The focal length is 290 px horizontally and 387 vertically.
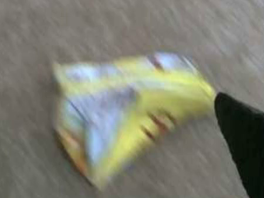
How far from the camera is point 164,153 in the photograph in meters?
0.196

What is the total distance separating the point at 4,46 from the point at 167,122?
134 mm

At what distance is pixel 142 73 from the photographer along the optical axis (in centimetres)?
19.8

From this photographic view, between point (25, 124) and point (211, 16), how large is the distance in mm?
152

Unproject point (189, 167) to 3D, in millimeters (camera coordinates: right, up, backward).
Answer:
(36, -34, -193)

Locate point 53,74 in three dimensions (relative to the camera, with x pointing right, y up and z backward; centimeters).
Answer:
(-6.0, 1.4, -20.8)

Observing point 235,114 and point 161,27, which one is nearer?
point 235,114

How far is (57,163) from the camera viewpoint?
0.613ft

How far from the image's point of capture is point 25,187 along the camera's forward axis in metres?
0.180

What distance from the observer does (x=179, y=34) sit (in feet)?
0.735

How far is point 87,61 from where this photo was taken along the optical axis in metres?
0.213

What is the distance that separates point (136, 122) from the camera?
0.192m

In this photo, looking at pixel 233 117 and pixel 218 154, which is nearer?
pixel 233 117

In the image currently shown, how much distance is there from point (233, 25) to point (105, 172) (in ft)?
0.415

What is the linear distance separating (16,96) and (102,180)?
8.0 cm

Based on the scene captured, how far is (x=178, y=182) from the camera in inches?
7.46

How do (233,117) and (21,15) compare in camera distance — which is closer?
(233,117)
